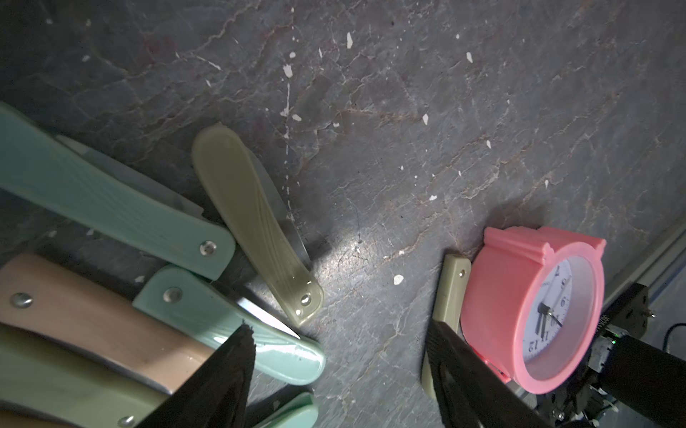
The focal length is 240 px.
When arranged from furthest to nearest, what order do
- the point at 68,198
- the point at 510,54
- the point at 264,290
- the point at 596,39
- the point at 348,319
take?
the point at 596,39 → the point at 510,54 → the point at 348,319 → the point at 264,290 → the point at 68,198

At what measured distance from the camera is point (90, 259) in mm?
97

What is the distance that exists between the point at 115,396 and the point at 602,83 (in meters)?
0.389

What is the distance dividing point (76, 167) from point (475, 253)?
222 mm

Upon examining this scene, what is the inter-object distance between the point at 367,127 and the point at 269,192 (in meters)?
0.063

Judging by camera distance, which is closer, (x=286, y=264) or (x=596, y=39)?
(x=286, y=264)

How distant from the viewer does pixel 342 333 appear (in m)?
0.146

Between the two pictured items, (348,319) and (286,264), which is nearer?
(286,264)

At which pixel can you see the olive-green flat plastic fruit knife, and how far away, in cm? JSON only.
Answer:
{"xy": [255, 222], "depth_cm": 11.0}

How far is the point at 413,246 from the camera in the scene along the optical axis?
6.20 inches

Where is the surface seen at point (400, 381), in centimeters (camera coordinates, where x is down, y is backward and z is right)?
(11.7, -17.0, 4.2)

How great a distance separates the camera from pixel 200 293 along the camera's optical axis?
0.109m

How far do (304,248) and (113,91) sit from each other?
0.100m

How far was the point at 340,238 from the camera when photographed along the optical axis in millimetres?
137

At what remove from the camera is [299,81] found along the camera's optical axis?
11.7cm

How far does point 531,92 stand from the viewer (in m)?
0.180

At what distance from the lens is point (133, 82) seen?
9.4cm

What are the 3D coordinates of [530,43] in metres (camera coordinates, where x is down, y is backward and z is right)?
(-0.109, -0.173, 0.135)
